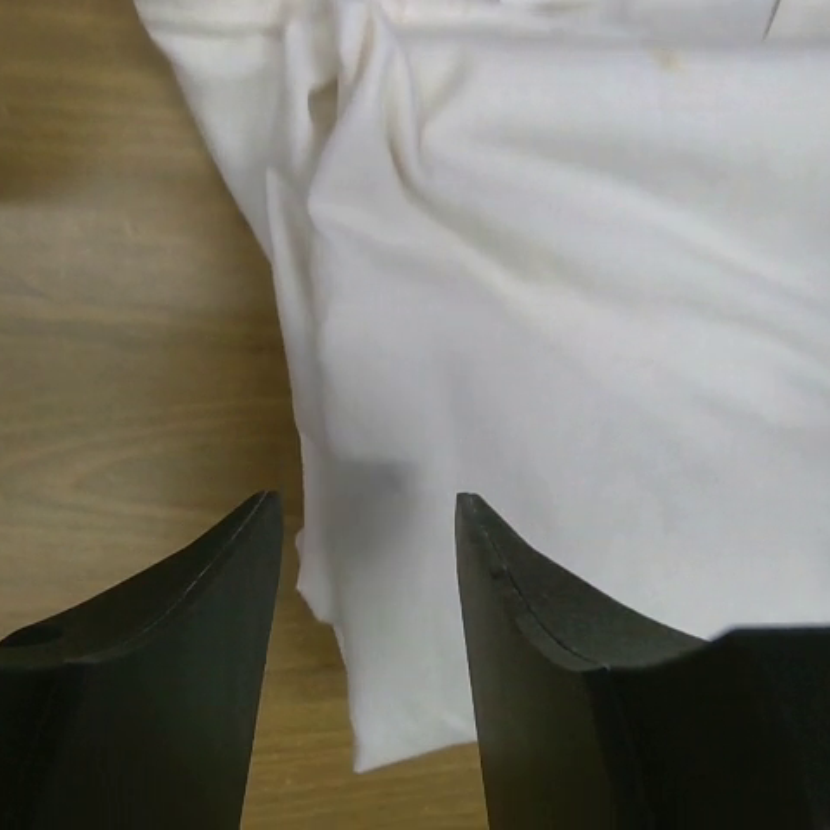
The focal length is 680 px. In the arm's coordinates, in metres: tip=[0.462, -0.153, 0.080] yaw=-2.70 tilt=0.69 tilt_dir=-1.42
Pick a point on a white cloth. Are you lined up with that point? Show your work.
White cloth: pixel (607, 251)
Where the gripper would land if it went straight down: (353, 486)
Offset right in the image ≈ 0.068 m
Offset up in the image ≈ 0.057 m
Image right, in the arm's axes = (cos(yaw), sin(yaw)) = (cos(-2.70), sin(-2.70)) = (-0.904, -0.427)
Image up, in the arm's axes = (-sin(yaw), cos(yaw)) = (0.427, -0.904)
Move = offset right × image right + offset up × image up = 0.068 × (-0.904, -0.427) + 0.057 × (0.427, -0.904) = (-0.037, -0.081) m
Goal = tip + move = (0.462, -0.153) + (-0.037, -0.081) = (0.425, -0.234) m
Distance to move = √((-0.037)² + (-0.081)²) = 0.089 m
Lined up (within 0.02 m)? 0.089 ≥ 0.02, so no
